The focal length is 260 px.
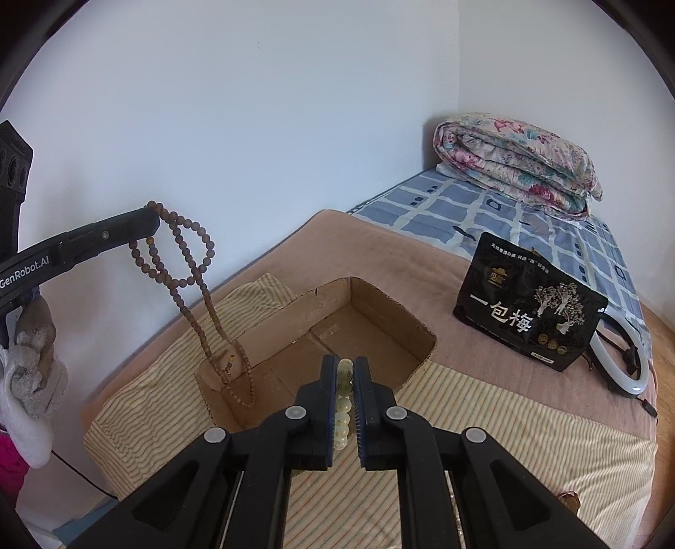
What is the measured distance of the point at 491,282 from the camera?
1.097 ft

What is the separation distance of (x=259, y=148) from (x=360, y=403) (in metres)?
0.476

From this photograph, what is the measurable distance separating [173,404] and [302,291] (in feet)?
0.943

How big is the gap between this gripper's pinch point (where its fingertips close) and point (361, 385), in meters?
0.034

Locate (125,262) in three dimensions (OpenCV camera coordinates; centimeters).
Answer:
(-33.6, -4.8, 30.1)

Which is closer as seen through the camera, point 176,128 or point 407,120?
point 176,128

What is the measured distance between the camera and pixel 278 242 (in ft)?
1.858

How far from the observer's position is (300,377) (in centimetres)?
32.7

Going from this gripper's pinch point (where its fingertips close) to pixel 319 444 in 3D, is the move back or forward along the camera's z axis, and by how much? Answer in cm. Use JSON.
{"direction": "back", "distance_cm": 6.1}

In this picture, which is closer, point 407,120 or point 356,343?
point 356,343

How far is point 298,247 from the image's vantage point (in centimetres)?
54.3

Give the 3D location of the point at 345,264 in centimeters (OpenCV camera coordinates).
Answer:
(1.2, -5.6, 50.1)

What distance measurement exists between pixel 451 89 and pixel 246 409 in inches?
58.48

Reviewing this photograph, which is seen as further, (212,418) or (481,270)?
(481,270)

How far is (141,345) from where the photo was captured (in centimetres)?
37.7

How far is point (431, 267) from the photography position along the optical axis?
489 mm

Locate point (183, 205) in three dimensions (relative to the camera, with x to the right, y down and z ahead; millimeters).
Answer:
(-255, -144, 350)

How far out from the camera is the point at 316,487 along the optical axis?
0.228 metres

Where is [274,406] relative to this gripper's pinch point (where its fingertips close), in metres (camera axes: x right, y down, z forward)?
(-0.081, 0.102, 0.164)

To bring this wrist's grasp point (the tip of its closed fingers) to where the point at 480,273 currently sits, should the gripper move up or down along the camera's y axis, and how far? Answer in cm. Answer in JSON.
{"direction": "up", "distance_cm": 6.6}

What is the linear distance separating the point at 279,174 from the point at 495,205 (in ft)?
2.434

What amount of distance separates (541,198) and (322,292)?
97.9 centimetres

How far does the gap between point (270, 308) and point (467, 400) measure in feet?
1.077

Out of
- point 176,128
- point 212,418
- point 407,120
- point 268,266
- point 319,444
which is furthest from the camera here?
point 407,120

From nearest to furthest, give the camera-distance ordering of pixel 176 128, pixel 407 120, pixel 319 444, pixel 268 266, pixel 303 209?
1. pixel 319 444
2. pixel 176 128
3. pixel 268 266
4. pixel 303 209
5. pixel 407 120

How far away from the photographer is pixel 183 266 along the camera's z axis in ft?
1.307

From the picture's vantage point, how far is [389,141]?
725mm
